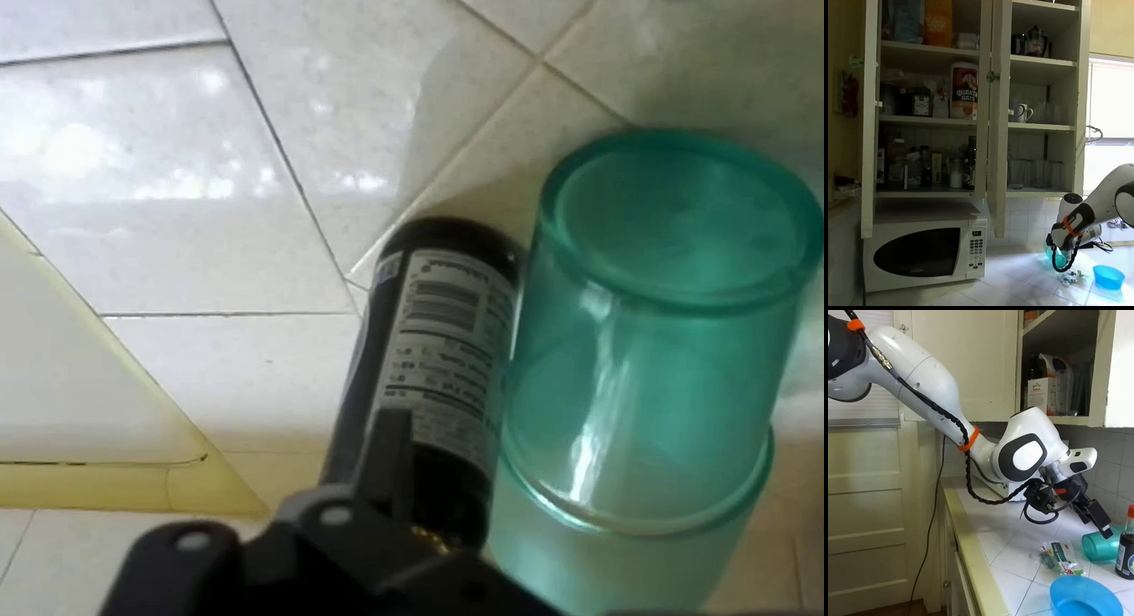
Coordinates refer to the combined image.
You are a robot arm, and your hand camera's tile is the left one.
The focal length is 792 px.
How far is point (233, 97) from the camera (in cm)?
21.0
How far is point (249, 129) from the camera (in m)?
0.218
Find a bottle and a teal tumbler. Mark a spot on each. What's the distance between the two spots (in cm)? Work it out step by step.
Bottle: at (445, 365), depth ≈ 20.2 cm
Teal tumbler: at (647, 365), depth ≈ 18.8 cm
Offset across the image ≈ 4.8 cm
Depth offset = 20.2 − 18.8 = 1.4 cm
Distance = √(offset across the image² + depth offset²) = √(4.8² + 1.4²) = 5.0 cm
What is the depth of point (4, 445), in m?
0.442
